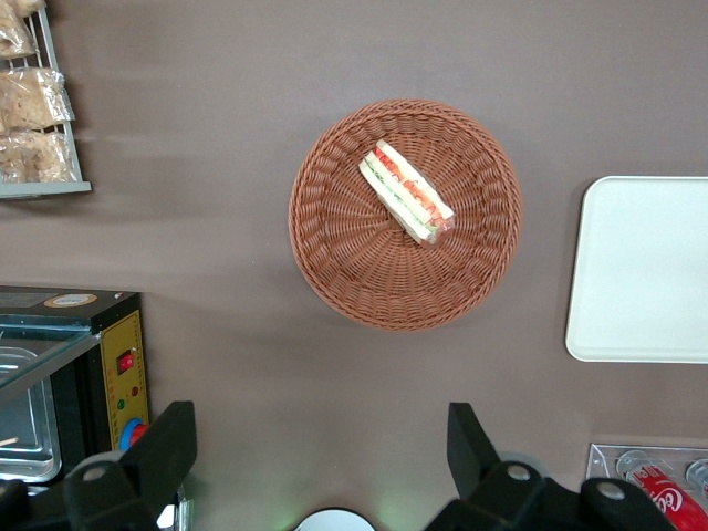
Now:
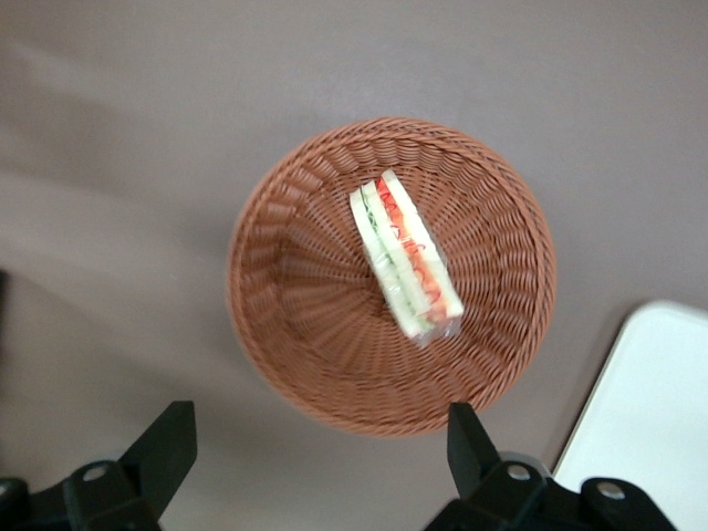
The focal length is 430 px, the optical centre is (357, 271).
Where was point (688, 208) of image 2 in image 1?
[602, 101]
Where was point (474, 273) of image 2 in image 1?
[461, 195]
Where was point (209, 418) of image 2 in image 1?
[305, 358]
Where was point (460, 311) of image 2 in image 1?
[452, 213]
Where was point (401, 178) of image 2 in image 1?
[390, 143]
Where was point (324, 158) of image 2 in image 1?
[334, 145]
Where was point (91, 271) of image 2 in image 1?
[195, 275]
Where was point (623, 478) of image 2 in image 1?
[620, 315]
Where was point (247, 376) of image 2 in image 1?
[323, 319]
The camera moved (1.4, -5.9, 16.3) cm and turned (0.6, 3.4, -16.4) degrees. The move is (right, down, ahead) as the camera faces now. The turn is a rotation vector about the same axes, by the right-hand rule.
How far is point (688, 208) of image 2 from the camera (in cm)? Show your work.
Match in image 1: (602, 101)
Lens distortion: small
With the camera's turn undone = (602, 101) rotated by (-0.6, -3.4, 16.4) degrees = (604, 181)
Shift in x = 604 − 688 = -84 px
Pixels from centre = 604 − 357 = 247 px
Depth = (focal length × move right − pixels from centre × move ahead) ÷ shift = (430 × 1.4 − 247 × 16.3) ÷ (-84) = (602 − 4026.1) ÷ (-84) = -3424.1 ÷ (-84) = 40.8 cm
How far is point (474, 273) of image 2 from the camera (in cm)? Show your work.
Match in image 1: (461, 195)
Lens distortion: small
With the camera's turn undone = (461, 195) rotated by (-0.6, -3.4, 16.4) degrees = (451, 229)
Shift in y = 229 − 273 = -44 px
Pixels from centre = 229 − 271 = -42 px
Depth = (focal length × move down − pixels from centre × move ahead) ÷ shift = (430 × (-5.9) − (-42) × 16.3) ÷ (-44) = (-2537 − (-684.6)) ÷ (-44) = -1852.4 ÷ (-44) = 42.1 cm
